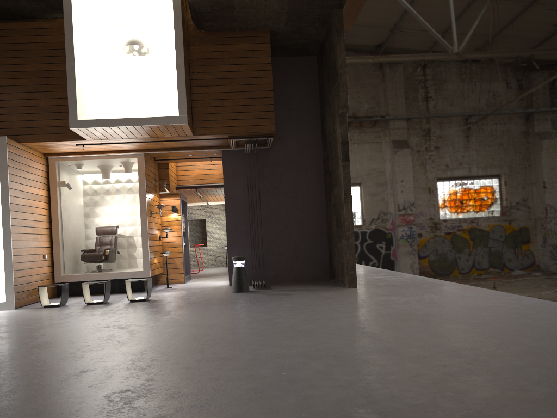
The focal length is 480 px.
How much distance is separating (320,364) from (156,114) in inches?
308

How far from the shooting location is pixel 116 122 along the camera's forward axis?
326 inches

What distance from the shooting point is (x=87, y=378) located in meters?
3.62

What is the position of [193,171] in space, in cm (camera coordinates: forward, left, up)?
(1364, 240, 175)

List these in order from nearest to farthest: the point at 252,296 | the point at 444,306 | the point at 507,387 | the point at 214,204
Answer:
the point at 507,387, the point at 444,306, the point at 252,296, the point at 214,204

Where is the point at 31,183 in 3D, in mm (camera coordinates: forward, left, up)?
(9522, 4875, 976)

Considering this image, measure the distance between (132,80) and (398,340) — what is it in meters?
8.17

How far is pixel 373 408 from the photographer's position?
2.65m

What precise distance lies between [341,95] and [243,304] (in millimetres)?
4178

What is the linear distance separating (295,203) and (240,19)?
395cm

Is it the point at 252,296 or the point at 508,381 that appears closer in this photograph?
the point at 508,381

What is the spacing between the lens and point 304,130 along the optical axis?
35.7 ft

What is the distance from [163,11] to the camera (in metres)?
9.61

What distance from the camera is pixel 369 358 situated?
3.73 m

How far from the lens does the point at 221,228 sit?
790 inches

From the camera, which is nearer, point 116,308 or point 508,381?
point 508,381

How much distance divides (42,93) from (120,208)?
3599 millimetres

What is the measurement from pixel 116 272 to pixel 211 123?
3843mm

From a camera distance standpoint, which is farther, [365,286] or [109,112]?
[109,112]

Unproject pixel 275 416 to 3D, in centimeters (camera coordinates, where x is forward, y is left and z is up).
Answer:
(261, 2, -99)

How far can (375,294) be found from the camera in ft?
25.2

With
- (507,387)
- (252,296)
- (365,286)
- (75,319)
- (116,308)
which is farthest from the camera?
(365,286)

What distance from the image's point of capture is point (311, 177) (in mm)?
10863
